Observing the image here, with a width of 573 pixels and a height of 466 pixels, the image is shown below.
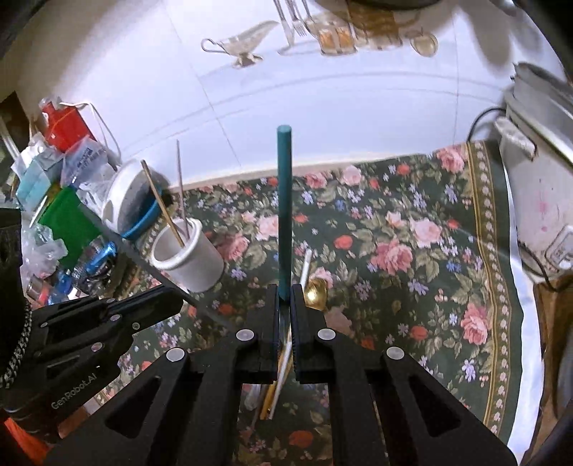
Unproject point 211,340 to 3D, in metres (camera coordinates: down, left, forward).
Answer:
(0.148, 0.099, 0.282)

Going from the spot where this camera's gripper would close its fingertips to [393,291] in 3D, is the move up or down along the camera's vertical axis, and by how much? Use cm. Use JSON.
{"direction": "down", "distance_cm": 3.2}

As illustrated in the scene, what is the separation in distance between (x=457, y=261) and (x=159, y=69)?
0.602m

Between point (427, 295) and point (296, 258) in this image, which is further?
point (296, 258)

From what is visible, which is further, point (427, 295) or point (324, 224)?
point (324, 224)

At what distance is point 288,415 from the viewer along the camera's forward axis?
0.636 ft

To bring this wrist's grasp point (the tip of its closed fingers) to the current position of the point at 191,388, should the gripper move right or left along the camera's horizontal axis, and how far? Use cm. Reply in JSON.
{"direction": "left", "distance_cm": 3.1}

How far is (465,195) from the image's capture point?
0.774 feet

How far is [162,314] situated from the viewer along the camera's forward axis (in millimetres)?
124

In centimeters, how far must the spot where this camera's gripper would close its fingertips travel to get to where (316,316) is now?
4.3

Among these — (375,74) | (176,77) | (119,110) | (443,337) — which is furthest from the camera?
(119,110)

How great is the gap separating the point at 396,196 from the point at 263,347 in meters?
0.355

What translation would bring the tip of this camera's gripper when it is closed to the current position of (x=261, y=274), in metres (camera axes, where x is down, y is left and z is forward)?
(0.020, 0.029, 0.201)

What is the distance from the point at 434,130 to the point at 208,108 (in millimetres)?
418

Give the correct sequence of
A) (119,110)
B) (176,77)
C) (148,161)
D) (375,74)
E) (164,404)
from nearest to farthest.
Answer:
(164,404), (375,74), (176,77), (119,110), (148,161)

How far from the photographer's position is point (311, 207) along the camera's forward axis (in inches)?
15.26

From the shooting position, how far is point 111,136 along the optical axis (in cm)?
42.7

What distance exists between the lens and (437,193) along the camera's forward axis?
0.280 m

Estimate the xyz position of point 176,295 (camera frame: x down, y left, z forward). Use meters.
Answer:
(0.040, 0.070, 0.135)

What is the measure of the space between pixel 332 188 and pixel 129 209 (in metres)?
0.468

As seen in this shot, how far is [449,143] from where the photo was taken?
0.951 feet

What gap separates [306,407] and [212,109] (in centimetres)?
48.8

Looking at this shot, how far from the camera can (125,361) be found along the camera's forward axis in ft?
0.938

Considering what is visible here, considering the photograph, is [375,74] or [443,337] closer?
[443,337]

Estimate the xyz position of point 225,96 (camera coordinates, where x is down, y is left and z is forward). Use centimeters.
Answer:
(-25.2, 9.7, 33.0)

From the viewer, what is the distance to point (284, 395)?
0.211 m

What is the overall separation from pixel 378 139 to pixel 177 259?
0.378 meters
